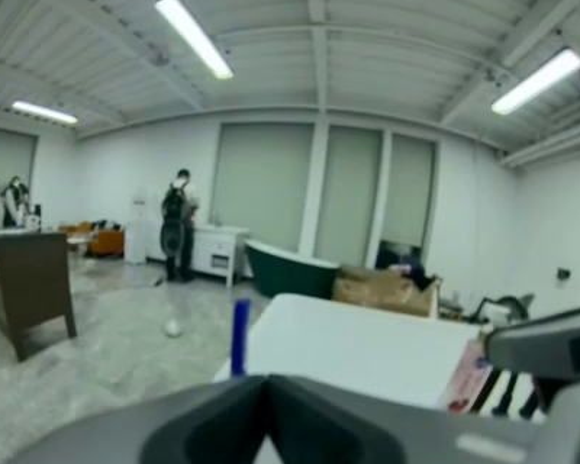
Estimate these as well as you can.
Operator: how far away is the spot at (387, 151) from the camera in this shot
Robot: 10 ft
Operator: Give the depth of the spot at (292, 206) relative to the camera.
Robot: 11 ft
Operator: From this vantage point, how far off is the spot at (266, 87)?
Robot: 10 ft
